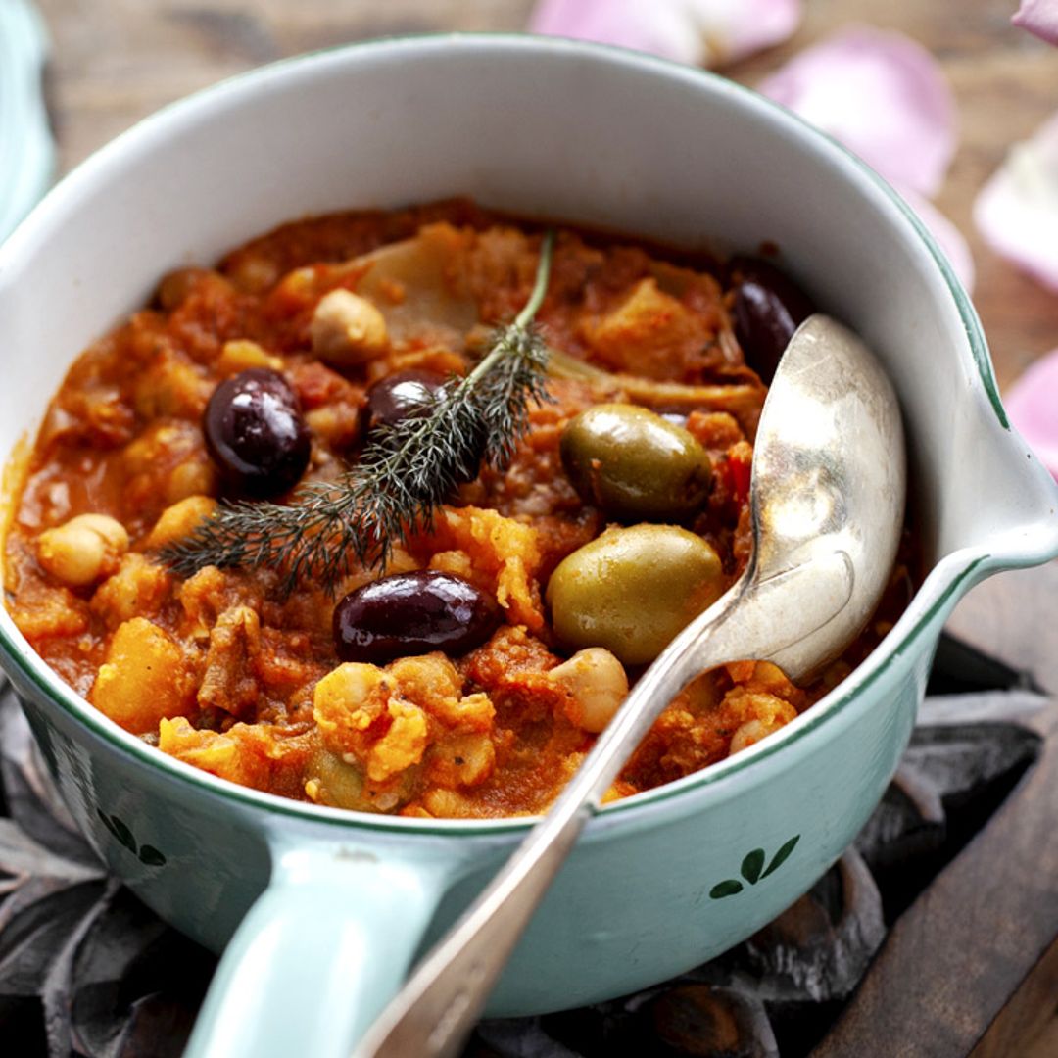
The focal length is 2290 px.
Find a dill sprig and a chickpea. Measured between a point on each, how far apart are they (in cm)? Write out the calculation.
Dill sprig: pixel (386, 470), depth: about 32.4 cm
Chickpea: pixel (82, 550), depth: about 32.7 cm
Offset across the image: about 4.5 cm
Depth offset = 32.7 - 32.4 = 0.3 cm
Straight-line distance = sqrt(offset across the image^2 + depth offset^2) = sqrt(4.5^2 + 0.3^2) = 4.5 cm
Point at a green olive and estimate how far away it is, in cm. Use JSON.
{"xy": [634, 591], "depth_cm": 31.0}
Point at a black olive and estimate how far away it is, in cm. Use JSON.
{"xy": [413, 618], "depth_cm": 30.6}
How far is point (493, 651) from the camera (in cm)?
31.1
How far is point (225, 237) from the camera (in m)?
0.374
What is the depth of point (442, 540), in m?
0.326
